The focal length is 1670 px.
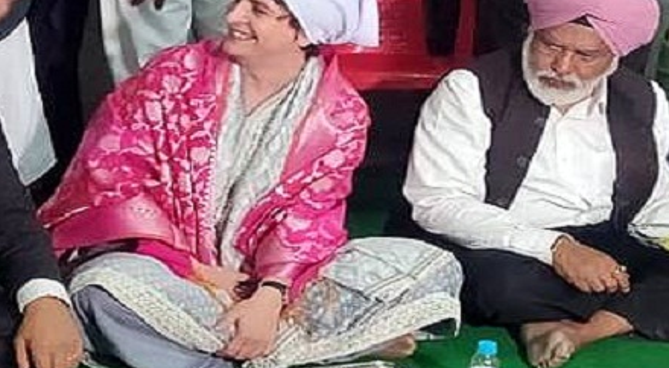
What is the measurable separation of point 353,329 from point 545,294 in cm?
47

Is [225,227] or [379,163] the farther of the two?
[379,163]

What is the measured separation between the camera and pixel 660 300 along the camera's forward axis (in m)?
3.90

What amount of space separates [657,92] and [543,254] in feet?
1.86

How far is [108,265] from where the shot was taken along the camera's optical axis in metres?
3.40

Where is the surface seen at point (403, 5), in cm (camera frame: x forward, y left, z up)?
(491, -20, 52)

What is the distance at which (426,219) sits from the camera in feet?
12.6

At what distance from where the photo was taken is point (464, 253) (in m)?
3.83

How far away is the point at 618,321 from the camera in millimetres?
3858

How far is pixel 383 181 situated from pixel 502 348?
132cm

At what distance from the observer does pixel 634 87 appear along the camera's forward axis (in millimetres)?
3993

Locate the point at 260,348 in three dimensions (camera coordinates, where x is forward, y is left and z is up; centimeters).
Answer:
(344, 15, -34)

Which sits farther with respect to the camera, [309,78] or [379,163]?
[379,163]

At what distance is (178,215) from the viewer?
3.55 metres

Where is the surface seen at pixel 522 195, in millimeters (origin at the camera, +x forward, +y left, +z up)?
(3897, -430, -25)

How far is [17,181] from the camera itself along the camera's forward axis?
3209 millimetres

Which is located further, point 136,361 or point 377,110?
point 377,110

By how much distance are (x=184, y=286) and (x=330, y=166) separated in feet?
1.40

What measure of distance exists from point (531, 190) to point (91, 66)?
4.64 feet

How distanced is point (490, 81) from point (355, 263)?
0.58 m

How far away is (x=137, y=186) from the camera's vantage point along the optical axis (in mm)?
3543
